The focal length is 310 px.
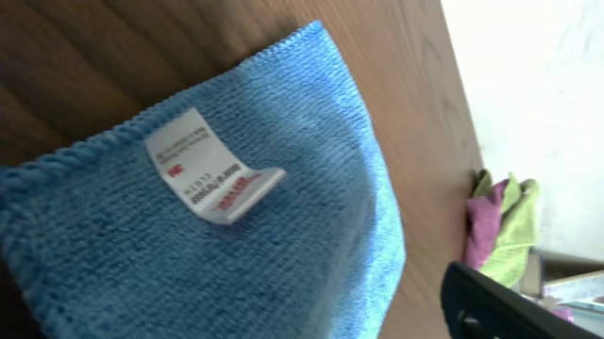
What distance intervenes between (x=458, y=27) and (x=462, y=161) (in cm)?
20.2

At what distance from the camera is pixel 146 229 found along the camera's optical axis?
0.08 m

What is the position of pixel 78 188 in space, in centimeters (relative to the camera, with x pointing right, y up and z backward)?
(-5.3, -0.4, -7.1)

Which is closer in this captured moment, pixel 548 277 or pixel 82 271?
pixel 82 271

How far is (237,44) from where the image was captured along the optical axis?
120 mm

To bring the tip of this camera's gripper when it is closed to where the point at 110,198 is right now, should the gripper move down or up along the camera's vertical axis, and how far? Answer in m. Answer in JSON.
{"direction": "up", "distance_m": 0.027}

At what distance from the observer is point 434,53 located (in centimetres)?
34.8

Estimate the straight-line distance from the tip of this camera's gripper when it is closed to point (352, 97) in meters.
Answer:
0.08

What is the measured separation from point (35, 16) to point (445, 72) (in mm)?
412

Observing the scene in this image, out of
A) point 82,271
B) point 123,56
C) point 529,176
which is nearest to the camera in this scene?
point 82,271

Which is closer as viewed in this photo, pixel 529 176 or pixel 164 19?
pixel 164 19

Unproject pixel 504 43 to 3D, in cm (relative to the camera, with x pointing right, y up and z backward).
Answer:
(28.9, 18.3, -43.9)

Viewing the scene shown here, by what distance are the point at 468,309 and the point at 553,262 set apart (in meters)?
1.57

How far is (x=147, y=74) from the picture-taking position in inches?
3.62

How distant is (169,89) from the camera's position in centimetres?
9.8

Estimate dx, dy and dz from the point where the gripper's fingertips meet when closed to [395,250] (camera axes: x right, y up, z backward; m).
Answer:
(0.047, -0.007, -0.059)

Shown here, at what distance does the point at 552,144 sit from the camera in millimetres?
617

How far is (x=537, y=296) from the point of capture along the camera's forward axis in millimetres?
1109

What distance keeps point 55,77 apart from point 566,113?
0.70 metres

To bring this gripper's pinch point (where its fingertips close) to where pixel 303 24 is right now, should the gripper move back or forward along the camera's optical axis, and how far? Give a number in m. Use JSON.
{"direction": "forward", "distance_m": 0.057}

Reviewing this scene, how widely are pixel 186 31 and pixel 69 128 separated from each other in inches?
1.91

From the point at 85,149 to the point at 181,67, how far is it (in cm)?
4.2

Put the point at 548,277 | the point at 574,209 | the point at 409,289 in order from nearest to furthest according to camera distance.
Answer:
the point at 409,289 < the point at 574,209 < the point at 548,277

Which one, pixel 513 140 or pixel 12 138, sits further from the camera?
pixel 513 140

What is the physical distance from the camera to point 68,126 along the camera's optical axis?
76 mm

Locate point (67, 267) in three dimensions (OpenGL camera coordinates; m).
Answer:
(-0.051, -0.021, -0.065)

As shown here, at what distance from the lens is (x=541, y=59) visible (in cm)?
45.1
